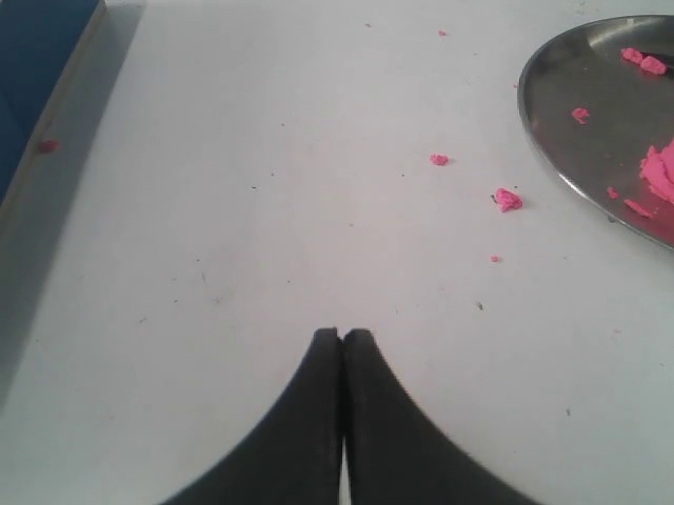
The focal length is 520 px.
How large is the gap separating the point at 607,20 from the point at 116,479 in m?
0.436

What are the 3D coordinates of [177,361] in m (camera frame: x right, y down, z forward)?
(-0.065, 0.055, 0.214)

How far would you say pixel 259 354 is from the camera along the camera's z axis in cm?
21.7

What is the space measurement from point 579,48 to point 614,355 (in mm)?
261

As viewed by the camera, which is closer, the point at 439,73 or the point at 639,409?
the point at 639,409

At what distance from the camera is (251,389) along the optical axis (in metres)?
0.206

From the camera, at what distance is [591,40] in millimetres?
398

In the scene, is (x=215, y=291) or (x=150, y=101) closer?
(x=215, y=291)

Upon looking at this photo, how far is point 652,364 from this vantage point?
0.218 m

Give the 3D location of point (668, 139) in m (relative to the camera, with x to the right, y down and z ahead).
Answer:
(0.203, -0.054, 0.319)

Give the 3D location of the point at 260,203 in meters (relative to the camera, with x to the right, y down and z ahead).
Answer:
(-0.040, -0.013, 0.277)

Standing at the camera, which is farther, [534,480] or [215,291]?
[215,291]

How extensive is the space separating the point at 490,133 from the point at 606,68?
0.124 m

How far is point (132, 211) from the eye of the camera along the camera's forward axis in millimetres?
271

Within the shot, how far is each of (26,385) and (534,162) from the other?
276mm

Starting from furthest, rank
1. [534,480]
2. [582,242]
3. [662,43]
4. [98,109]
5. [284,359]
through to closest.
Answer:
[662,43]
[98,109]
[582,242]
[284,359]
[534,480]

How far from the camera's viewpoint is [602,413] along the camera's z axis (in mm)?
203

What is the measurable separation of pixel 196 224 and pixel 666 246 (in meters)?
0.226

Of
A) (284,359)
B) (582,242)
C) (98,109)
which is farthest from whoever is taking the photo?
(98,109)

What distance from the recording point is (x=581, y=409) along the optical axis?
0.204m

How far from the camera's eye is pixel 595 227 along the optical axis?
0.884 ft

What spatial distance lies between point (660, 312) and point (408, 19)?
0.297m

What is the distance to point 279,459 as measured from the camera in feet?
0.225
